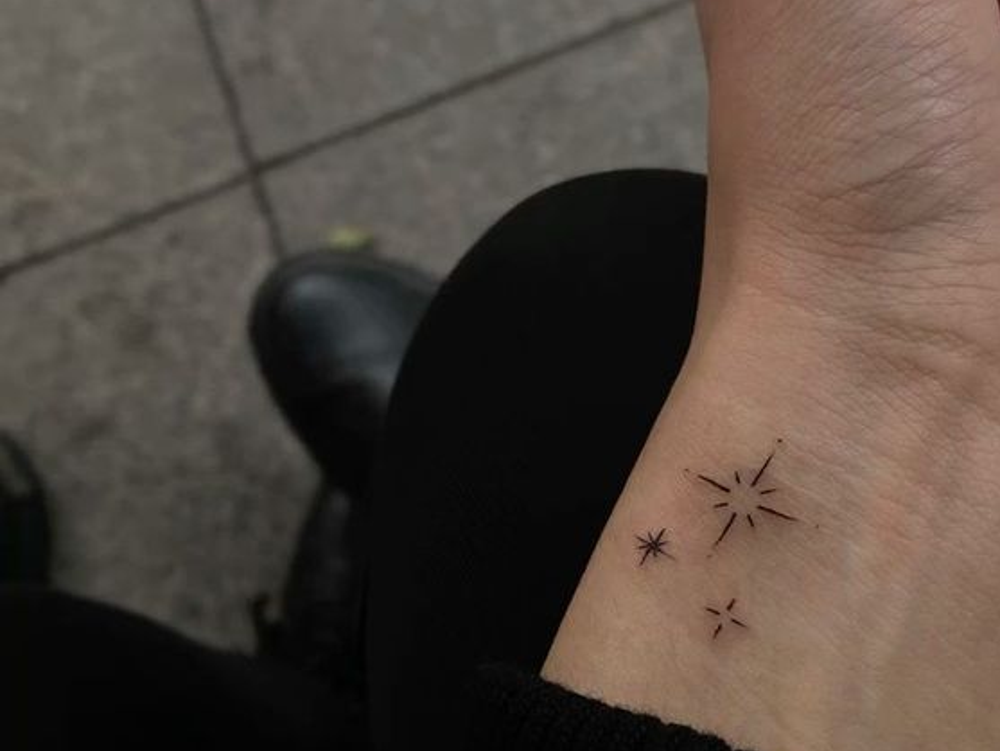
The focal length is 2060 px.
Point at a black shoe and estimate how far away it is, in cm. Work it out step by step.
Pixel: (336, 351)
Edges: (331, 485), (342, 252)
Span in pixels = sqrt((342 - 331)^2 + (485 - 252)^2) = 233 px
Physical span: about 10.0 cm
Distance from the camera = focal length * physical span / span in pixels = 2060 * 10.0 / 233 = 88.4 cm
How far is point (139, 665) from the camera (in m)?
0.647
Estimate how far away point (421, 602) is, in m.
0.669
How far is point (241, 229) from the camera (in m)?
0.936
